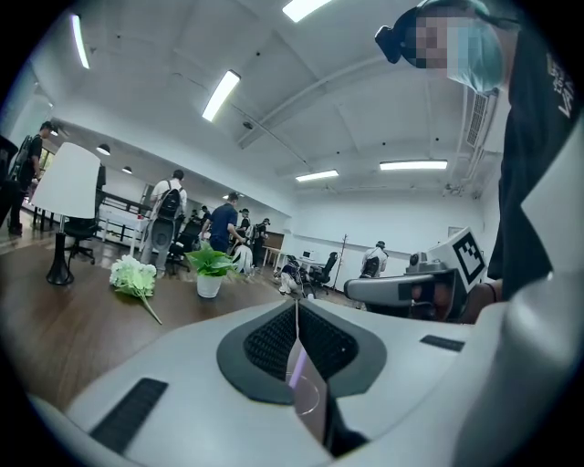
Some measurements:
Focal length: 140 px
From where this photo was taken, how far away is point 323,202 in m? Roughly is fine. Answer in JSON.
Answer:
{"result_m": 4.6}
Determine the distance from point 275,151 to point 323,202. Measure in m. Roughly is fine. Answer in JSON.
Answer:
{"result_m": 2.2}
Find which of point 414,260 and point 275,151 lies farther from the camera. Answer in JSON.
Answer:
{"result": "point 275,151"}
